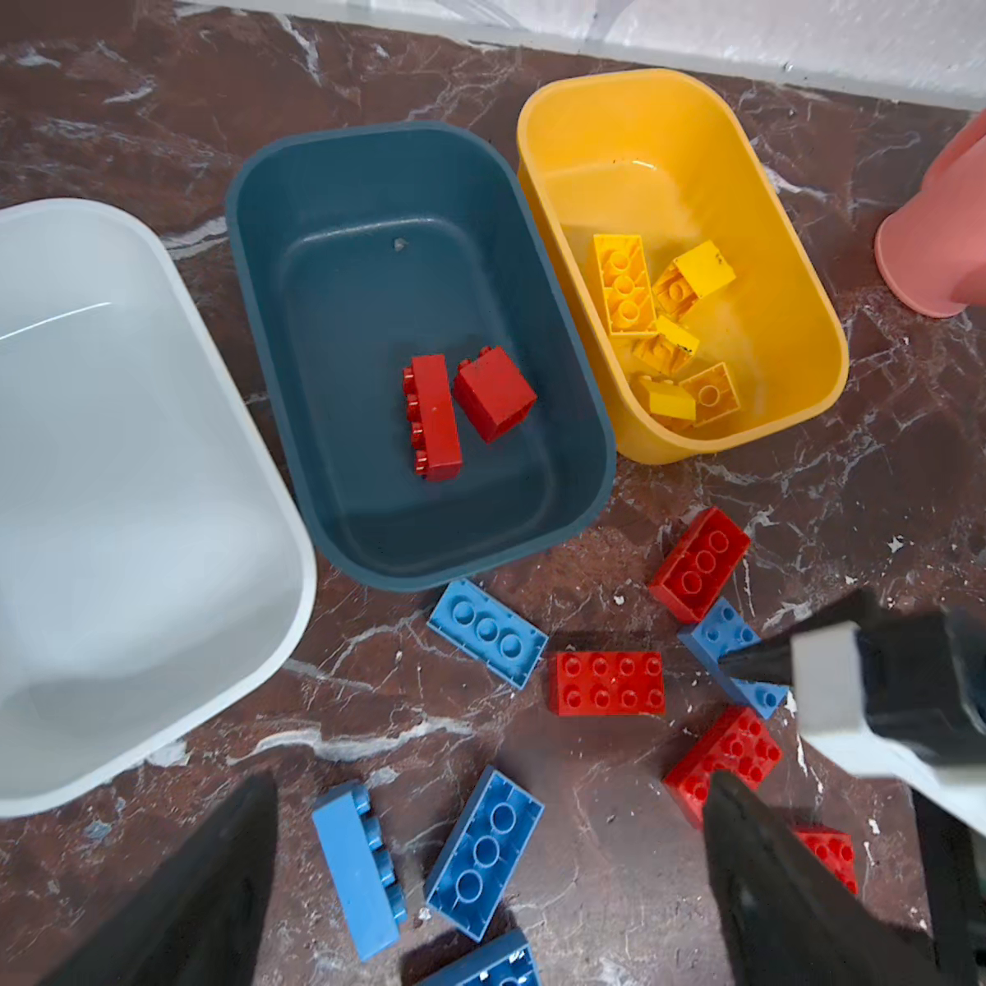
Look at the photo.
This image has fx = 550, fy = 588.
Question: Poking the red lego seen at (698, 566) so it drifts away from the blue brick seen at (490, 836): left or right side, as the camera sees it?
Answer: left

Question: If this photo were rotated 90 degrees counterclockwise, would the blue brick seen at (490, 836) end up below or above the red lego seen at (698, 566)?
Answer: below

